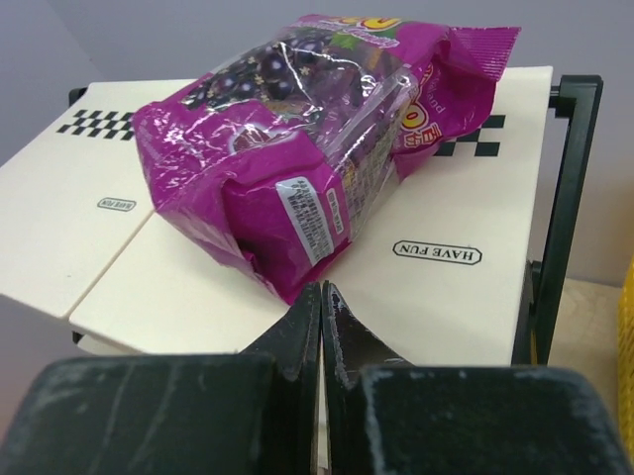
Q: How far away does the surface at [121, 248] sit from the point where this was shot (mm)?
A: 249 millimeters
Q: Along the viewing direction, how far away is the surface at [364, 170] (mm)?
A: 163 millimeters
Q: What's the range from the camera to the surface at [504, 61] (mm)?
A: 190 millimeters
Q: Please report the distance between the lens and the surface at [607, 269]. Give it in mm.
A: 558 millimeters
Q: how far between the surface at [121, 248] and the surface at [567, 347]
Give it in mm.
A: 576 millimeters
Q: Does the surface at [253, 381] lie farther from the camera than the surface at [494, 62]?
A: no
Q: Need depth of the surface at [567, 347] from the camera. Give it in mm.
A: 544 millimeters
